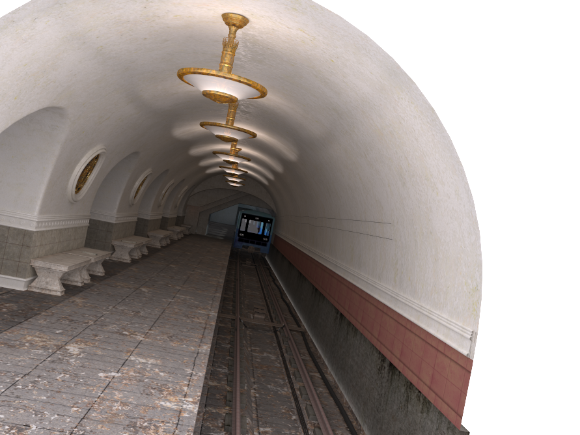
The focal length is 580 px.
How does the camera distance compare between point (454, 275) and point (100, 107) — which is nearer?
point (454, 275)

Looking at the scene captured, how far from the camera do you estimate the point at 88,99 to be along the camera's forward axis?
8351 mm

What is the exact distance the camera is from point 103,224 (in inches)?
599

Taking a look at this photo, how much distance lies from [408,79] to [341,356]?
7.19m

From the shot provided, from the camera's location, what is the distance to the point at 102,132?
10.3 m

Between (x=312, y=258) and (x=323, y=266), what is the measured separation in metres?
2.31

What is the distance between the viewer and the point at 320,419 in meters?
8.65

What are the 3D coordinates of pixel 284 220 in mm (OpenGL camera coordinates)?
(-258, -147, -28654)

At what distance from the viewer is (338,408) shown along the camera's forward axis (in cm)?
965

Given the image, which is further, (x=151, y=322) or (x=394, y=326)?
(x=151, y=322)

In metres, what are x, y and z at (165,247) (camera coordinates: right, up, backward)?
(-4.75, -1.16, -22.01)

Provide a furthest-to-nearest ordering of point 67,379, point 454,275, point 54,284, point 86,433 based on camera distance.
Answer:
point 54,284 → point 454,275 → point 67,379 → point 86,433

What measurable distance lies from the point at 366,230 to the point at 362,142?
2.41 meters

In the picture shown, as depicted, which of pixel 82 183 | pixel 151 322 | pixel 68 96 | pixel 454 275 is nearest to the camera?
pixel 454 275

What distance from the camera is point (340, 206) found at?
12.5 meters

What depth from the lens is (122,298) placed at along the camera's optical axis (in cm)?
1023

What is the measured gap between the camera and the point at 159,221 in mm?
23998

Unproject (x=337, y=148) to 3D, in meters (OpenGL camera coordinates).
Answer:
(0.82, 1.20, -10.00)

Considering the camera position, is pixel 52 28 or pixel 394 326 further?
pixel 394 326

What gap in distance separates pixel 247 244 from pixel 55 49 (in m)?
28.7

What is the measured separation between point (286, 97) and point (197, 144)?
350 inches

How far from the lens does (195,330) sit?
8.83m

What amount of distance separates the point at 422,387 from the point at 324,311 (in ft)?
24.9
